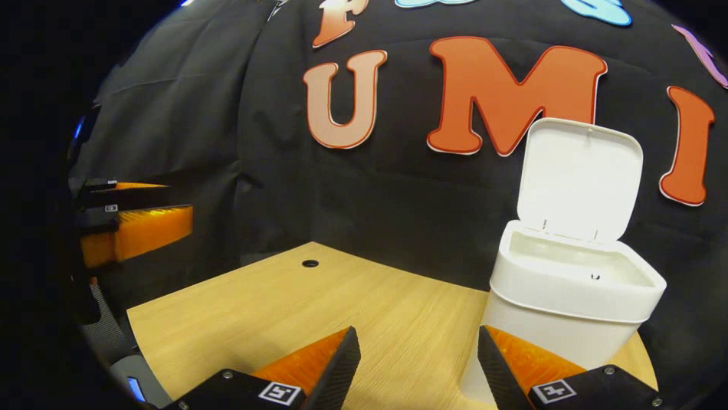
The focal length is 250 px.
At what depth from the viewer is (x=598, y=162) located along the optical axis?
21.3 centimetres

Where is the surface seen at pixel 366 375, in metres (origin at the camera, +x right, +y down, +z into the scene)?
(-0.013, 0.291, 0.290)

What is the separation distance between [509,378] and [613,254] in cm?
30.5

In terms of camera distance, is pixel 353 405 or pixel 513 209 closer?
pixel 353 405

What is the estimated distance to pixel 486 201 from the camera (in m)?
0.451

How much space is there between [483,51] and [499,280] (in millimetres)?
480

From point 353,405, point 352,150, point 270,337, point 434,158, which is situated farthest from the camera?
point 352,150

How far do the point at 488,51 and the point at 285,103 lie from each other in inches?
22.68

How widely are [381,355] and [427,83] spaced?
60.0cm

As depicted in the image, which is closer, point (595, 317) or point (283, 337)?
point (595, 317)

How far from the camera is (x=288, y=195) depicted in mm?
729

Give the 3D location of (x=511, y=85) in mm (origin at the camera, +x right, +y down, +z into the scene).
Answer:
(258, -268, 351)

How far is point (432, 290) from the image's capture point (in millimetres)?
529

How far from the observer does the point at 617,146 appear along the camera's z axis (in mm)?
187

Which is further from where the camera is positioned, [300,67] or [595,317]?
[300,67]

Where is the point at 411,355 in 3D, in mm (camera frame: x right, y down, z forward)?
(66, 281, 328)

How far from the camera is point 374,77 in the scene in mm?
527

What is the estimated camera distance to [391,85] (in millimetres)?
509

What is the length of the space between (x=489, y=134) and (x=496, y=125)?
26mm

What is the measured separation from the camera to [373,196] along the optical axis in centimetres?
62.4

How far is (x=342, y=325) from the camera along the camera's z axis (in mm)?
419

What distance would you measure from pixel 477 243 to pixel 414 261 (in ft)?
0.584

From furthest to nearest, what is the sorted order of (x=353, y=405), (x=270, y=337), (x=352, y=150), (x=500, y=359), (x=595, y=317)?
1. (x=352, y=150)
2. (x=270, y=337)
3. (x=353, y=405)
4. (x=595, y=317)
5. (x=500, y=359)
